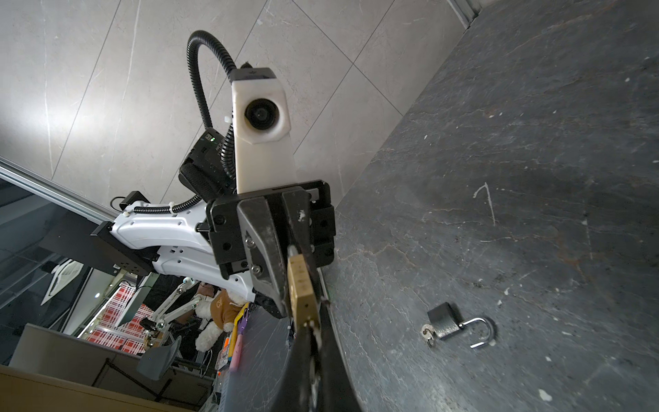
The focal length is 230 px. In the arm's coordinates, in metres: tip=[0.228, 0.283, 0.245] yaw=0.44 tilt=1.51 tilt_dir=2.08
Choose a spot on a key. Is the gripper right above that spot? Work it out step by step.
Key: pixel (315, 325)
Spot straight below the gripper: below the picture
Error right in the picture ≈ 0.007 m
Error up in the picture ≈ -0.001 m
Picture right, in the arm's axes = (cos(yaw), sin(yaw)) = (cos(0.44), sin(0.44)) = (0.905, 0.426)
Picture up, in the arm's axes = (-sin(yaw), cos(yaw)) = (-0.426, 0.905)
Move = error right × picture right + error up × picture up = 0.007 × (0.905, 0.426) + (-0.001) × (-0.426, 0.905) = (0.007, 0.002) m
New position = tip + move = (0.228, 0.283) + (0.007, 0.002) = (0.235, 0.285) m
Distance to move = √(0.007² + 0.002²) = 0.007 m
Lined up (within 0.02 m)? 0.007 < 0.02, so yes
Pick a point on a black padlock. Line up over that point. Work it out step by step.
Black padlock: pixel (443, 323)
Spot straight below the gripper: below the picture
Error right in the picture ≈ -0.023 m
Error up in the picture ≈ 0.106 m
Picture right, in the arm's axes = (cos(yaw), sin(yaw)) = (cos(0.44), sin(0.44)) = (0.905, 0.426)
Picture up, in the arm's axes = (-sin(yaw), cos(yaw)) = (-0.426, 0.905)
Move = error right × picture right + error up × picture up = -0.023 × (0.905, 0.426) + 0.106 × (-0.426, 0.905) = (-0.066, 0.086) m
New position = tip + move = (0.228, 0.283) + (-0.066, 0.086) = (0.162, 0.369) m
Distance to move = √((-0.066)² + 0.086²) = 0.108 m
Lined up before moving (within 0.02 m)? 0.108 ≥ 0.02, so no
